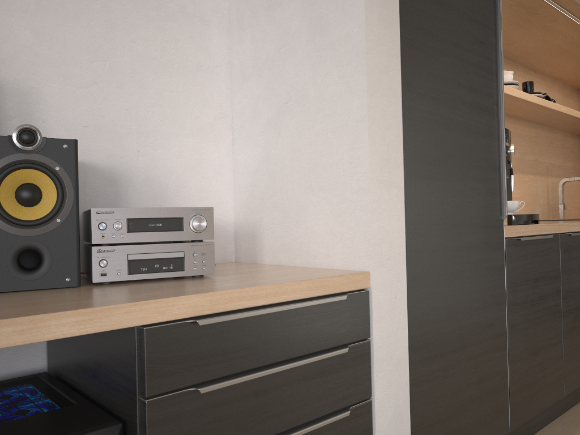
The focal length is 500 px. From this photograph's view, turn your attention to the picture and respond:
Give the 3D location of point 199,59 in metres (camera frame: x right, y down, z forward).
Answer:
(-0.30, -0.52, 1.66)

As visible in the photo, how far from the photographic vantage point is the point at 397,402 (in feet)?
4.43

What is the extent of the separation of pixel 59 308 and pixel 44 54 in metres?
0.83

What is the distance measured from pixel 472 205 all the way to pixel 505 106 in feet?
4.94

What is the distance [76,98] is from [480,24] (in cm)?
132

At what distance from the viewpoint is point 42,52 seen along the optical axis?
1.34 meters

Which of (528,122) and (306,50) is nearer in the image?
(306,50)

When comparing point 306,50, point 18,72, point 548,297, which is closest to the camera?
point 18,72

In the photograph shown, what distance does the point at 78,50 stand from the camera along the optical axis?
1.40 m

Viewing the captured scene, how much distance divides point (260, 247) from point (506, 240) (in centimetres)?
89

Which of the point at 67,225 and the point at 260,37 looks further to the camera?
the point at 260,37

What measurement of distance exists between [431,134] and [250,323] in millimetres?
828

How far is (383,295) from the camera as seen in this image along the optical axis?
132cm

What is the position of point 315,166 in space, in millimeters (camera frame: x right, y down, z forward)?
(72, -147, 1439)

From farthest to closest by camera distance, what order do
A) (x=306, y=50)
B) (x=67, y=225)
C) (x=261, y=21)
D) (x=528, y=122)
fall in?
(x=528, y=122) > (x=261, y=21) > (x=306, y=50) > (x=67, y=225)

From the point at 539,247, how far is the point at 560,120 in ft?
5.77

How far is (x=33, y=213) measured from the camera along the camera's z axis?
1077 mm

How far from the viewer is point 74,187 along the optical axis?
1.10m

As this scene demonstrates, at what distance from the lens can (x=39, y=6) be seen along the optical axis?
4.38 feet

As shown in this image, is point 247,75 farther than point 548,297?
No

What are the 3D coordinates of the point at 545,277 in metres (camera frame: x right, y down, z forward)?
(1.03, 0.24, 2.02)

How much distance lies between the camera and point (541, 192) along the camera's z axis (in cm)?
345

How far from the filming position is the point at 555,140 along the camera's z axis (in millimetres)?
3642
